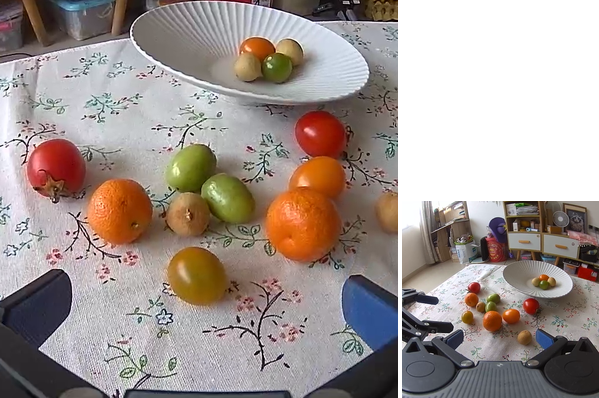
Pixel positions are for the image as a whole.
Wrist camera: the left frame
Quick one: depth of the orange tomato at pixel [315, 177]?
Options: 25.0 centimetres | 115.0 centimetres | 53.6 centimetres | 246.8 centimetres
25.0 centimetres
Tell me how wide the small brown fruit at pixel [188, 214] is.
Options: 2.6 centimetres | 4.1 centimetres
2.6 centimetres
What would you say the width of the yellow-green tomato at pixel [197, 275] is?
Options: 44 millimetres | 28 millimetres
28 millimetres
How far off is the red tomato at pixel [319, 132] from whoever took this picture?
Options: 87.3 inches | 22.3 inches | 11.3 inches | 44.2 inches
11.3 inches
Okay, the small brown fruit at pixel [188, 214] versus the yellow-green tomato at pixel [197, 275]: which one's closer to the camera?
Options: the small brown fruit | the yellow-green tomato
the yellow-green tomato
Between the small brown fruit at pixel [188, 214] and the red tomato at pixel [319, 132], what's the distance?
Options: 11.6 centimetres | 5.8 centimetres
11.6 centimetres
